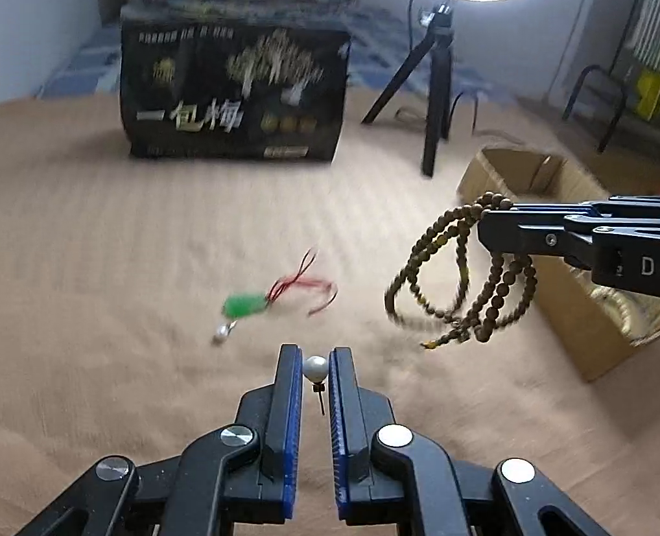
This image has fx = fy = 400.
**What depth would a depth sensor at the camera report for point 548,19?**
Approximately 1550 mm

**Are the camera and point 577,17 separated by more than 3000 mm?**
No

**What's the range from the camera to point 502,149?**
Approximately 404 mm

**Tell which is farther away: point 489,115 or point 308,525.**
Point 489,115

**Tell me the distance between the camera and point 472,452.**
Approximately 233 mm

